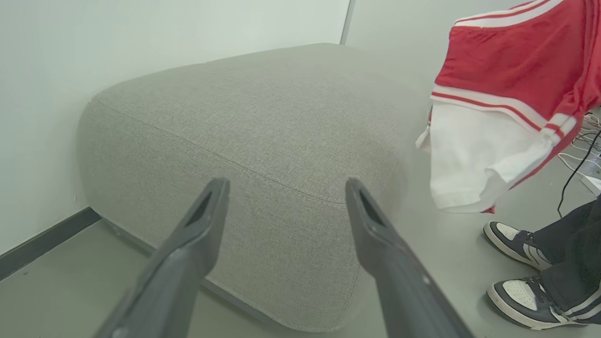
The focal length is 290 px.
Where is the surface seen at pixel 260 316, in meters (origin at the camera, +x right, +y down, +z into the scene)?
(-0.066, 0.242, 0.462)

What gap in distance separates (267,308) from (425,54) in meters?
1.436

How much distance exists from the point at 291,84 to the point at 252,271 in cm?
35.7

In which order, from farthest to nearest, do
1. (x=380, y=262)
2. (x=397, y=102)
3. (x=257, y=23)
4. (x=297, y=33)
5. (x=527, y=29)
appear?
1. (x=297, y=33)
2. (x=257, y=23)
3. (x=397, y=102)
4. (x=527, y=29)
5. (x=380, y=262)

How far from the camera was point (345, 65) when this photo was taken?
836 mm

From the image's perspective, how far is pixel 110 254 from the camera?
1.831 feet

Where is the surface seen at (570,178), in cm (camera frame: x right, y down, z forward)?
(126.6, 4.3, 137.0)

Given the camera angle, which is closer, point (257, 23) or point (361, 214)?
point (361, 214)

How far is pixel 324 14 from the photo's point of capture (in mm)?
1265

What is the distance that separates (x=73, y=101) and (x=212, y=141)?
30.8 centimetres

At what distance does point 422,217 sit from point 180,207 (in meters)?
0.745

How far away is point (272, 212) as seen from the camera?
362mm

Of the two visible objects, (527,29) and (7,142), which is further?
(7,142)

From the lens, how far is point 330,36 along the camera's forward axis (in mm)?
1406

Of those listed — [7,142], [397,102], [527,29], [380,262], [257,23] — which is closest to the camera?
[380,262]

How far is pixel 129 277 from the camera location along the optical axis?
52.8 cm

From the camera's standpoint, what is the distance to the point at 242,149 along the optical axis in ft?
1.278

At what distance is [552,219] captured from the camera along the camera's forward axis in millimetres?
1043

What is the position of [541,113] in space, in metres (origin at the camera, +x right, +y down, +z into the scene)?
(0.200, -0.046, 0.244)

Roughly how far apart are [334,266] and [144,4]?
58.8 centimetres

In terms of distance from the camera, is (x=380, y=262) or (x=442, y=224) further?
(x=442, y=224)

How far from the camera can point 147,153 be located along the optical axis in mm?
408

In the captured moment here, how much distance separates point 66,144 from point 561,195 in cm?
168.3
